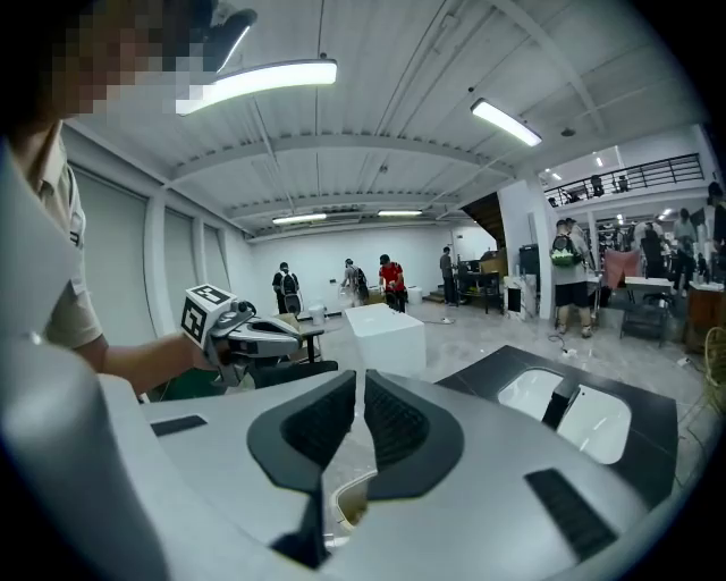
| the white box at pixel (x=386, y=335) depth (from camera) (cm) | 175 |
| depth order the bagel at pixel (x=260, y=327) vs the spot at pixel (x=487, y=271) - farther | can't see any bagel |
